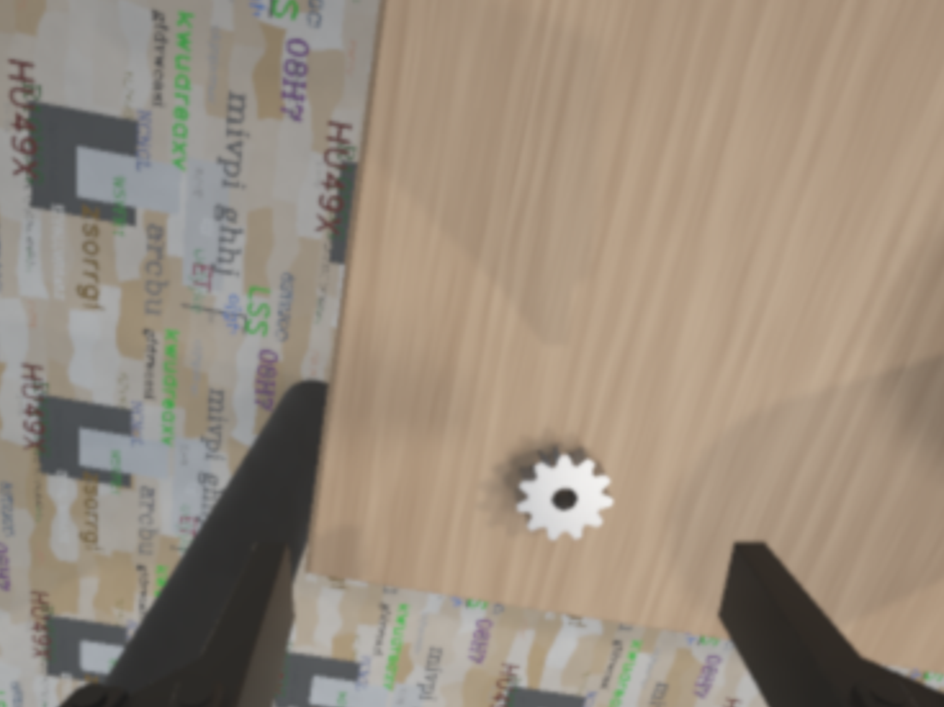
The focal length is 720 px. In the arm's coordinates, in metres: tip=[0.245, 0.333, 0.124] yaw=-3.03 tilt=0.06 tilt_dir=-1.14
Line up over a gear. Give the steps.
Gear: at (569, 502)
Going straight down, the gripper lands at: (487, 434)
Error right in the image ≈ 0.025 m
Error up in the image ≈ -0.020 m
Image right, in the arm's axes = (cos(yaw), sin(yaw)) = (cos(-3.03), sin(-3.03)) = (-0.994, -0.111)
Image up, in the arm's axes = (-sin(yaw), cos(yaw)) = (0.111, -0.994)
Move = error right × image right + error up × image up = 0.025 × (-0.994, -0.111) + (-0.020) × (0.111, -0.994) = (-0.027, 0.017) m
New position = tip + move = (0.245, 0.333) + (-0.027, 0.017) = (0.218, 0.350) m
Length of the move = √((-0.027)² + 0.017²) = 0.032 m
Lined up before moving (within 0.02 m)? 0.032 ≥ 0.02, so no
